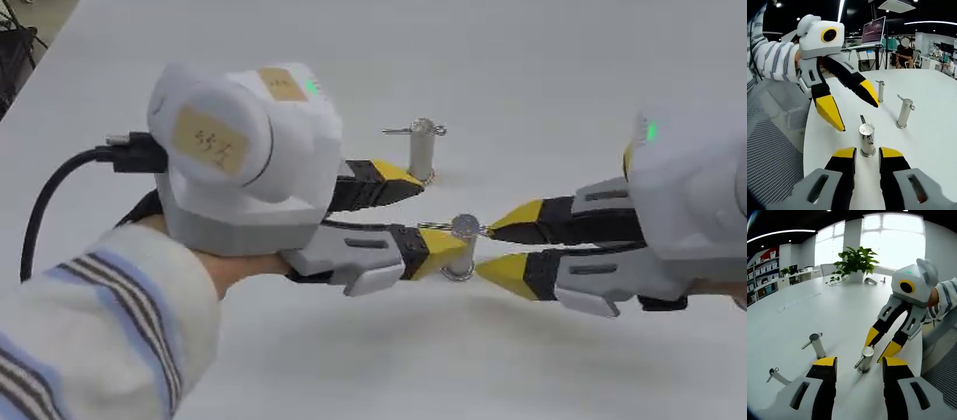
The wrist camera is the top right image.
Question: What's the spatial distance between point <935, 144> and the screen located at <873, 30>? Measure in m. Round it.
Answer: A straight line from point <935, 144> to the screen located at <873, 30> would be 0.80 metres long.

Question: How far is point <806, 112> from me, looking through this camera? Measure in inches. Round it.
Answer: The estimated depth of point <806, 112> from the camera is 11 inches.

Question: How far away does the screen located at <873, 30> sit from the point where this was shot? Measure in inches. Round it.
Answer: Measured from the camera, the screen located at <873, 30> is 22 inches away.

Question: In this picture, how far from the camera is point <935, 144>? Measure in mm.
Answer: The range from the camera to point <935, 144> is 118 millimetres.

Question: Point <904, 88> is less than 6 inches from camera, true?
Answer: No

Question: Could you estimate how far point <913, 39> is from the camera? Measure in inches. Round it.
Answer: Point <913, 39> lies at roughly 142 inches from the camera.

